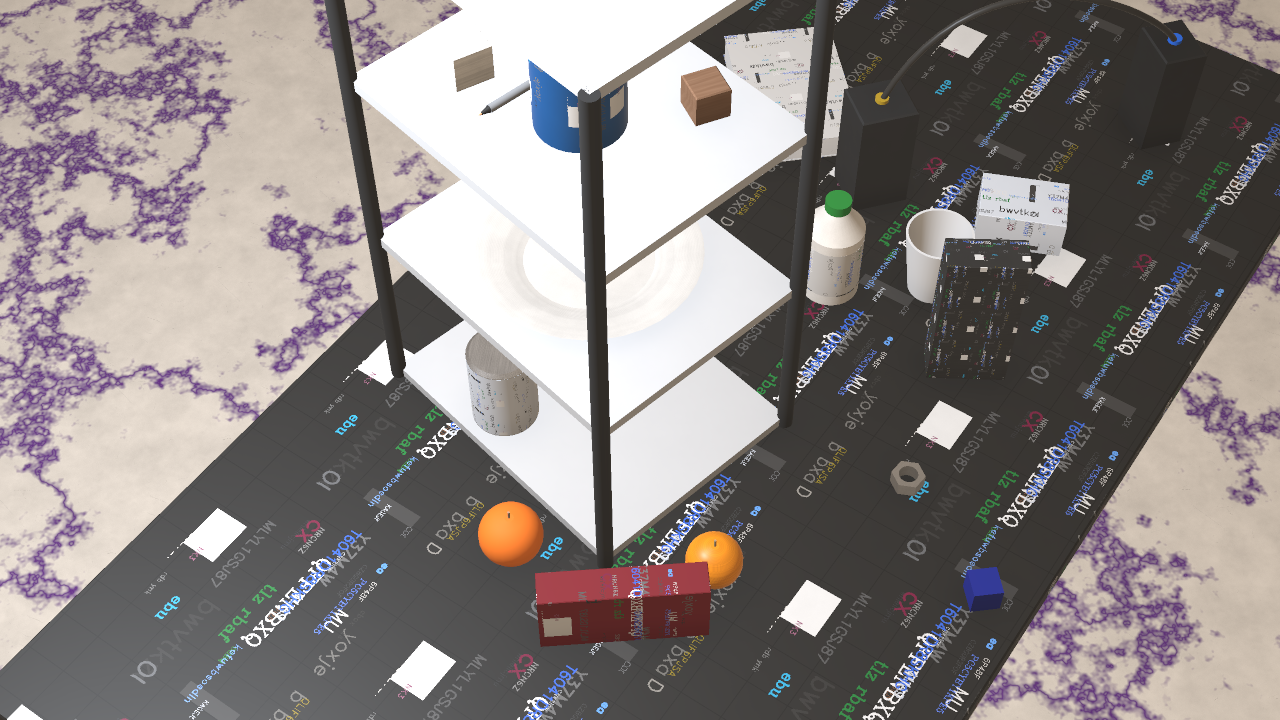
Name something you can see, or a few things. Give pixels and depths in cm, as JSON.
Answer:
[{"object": "cube", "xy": [983, 589], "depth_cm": 185.8}, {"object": "nut", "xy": [910, 471], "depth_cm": 197.6}]

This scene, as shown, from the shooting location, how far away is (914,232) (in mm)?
2109

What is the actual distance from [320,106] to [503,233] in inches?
63.84

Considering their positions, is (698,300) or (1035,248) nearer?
(698,300)

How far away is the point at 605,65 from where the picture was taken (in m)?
1.40

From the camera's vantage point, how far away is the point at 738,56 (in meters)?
2.35

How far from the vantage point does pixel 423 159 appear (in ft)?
10.85

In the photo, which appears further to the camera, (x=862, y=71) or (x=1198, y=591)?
(x=1198, y=591)

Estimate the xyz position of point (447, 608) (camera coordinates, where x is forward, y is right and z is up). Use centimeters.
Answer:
(188.2, -19.9, -25.7)

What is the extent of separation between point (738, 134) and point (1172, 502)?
1.45m

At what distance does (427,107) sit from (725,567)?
1.820 ft

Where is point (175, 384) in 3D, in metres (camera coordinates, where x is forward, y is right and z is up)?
(2.992, -0.763, -0.040)

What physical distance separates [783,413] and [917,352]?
0.19m

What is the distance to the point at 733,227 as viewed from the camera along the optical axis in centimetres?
220.8

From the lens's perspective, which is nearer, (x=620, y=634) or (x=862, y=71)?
(x=620, y=634)

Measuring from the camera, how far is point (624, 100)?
1.63 meters

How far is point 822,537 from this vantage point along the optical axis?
76.13 inches

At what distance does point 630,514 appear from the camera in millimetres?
1938
